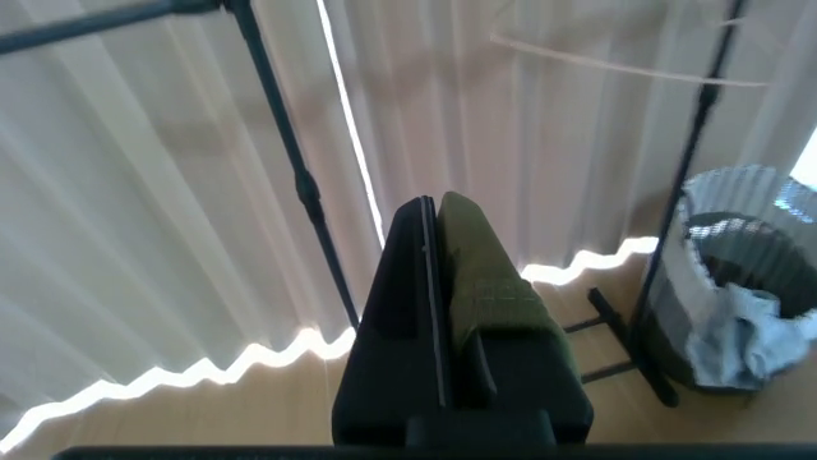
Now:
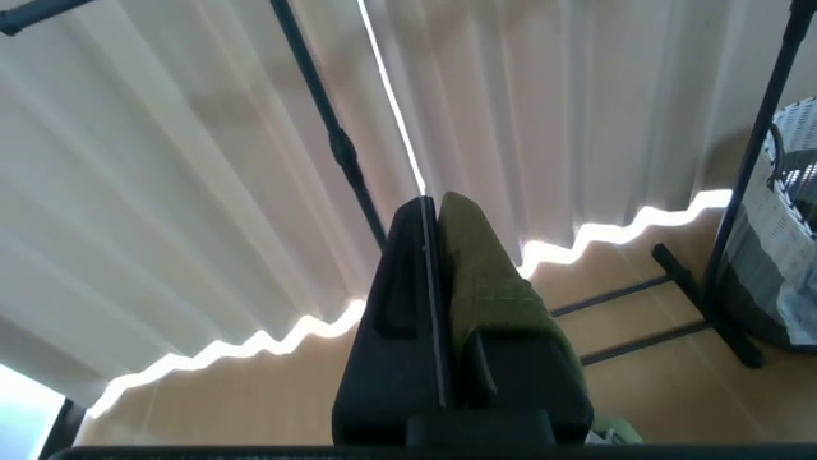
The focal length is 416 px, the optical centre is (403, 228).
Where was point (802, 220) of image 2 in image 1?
[709, 275]
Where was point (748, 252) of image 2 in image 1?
[666, 300]
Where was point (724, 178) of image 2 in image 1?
[648, 226]
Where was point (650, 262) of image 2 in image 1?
[586, 305]
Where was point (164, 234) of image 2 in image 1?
[112, 256]
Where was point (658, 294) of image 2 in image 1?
[592, 335]
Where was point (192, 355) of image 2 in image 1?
[125, 383]
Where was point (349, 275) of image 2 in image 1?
[301, 304]
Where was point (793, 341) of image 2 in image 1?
[698, 382]
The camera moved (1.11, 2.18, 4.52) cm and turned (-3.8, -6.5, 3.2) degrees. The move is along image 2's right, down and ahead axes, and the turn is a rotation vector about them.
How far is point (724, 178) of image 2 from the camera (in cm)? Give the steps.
In image 1: (648, 226)
Lens distortion: small
Corrected for the turn = (648, 226) rotated by (3.8, 6.5, -3.2) degrees = (716, 181)
Parallax in x = 716 − 724 = -8 px, too small to triangulate
Depth by eye ≈ 122.3 cm
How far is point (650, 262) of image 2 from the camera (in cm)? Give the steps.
In image 1: (586, 305)
Lens distortion: small
Corrected for the turn = (586, 305) rotated by (3.8, 6.5, -3.2) degrees = (647, 268)
Parallax in y = 268 − 262 = 6 px, too small to triangulate
Depth by eye ≈ 121.8 cm
